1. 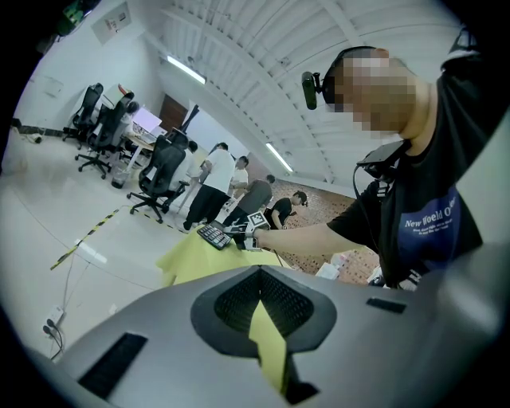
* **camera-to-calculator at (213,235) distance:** 42 centimeters
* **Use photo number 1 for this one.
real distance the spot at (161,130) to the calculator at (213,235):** 259 centimeters
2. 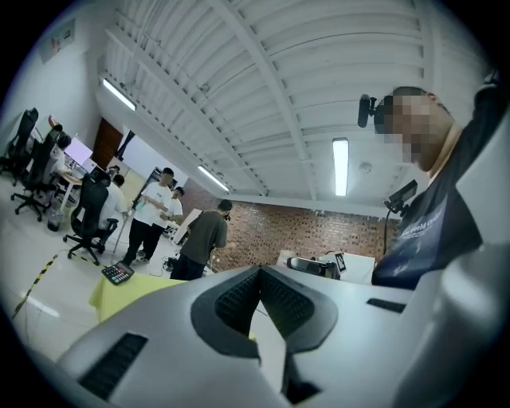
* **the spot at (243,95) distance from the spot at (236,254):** 337 centimeters
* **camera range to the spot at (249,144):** 218 centimeters
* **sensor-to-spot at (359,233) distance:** 189 centimeters
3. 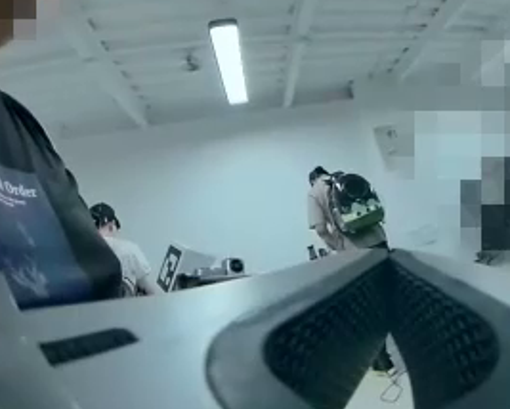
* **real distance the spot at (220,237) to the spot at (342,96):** 224 centimeters
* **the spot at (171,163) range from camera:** 346 centimeters
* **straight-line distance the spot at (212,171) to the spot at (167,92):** 97 centimeters
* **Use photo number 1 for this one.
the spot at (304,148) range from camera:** 255 centimeters
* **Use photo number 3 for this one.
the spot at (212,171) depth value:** 341 centimeters
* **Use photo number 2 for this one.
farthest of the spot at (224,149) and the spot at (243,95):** The spot at (224,149)
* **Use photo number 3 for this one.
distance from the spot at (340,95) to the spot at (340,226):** 225 centimeters
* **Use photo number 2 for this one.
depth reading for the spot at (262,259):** 267 centimeters
